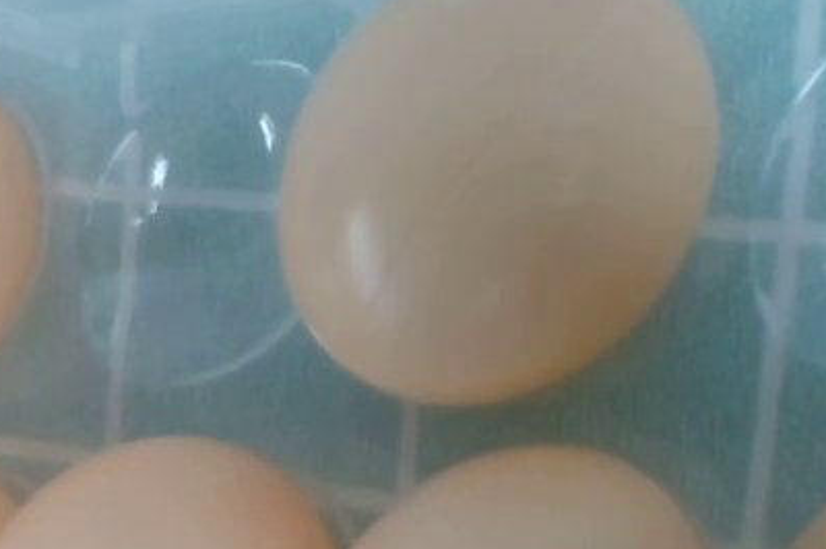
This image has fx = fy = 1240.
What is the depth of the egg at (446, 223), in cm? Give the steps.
True size ~ 5.2 cm
Endpoints: (319, 340), (681, 8)
Size in the image = sqrt((681 - 319)**2 + (340 - 8)**2) = 491 px
Distance from the camera = focal length * true size / size in the image = 1240 * 5.2 / 491 = 13.1 cm
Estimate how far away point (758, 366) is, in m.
0.153
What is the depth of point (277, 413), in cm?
17.9
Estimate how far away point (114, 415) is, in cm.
18.8
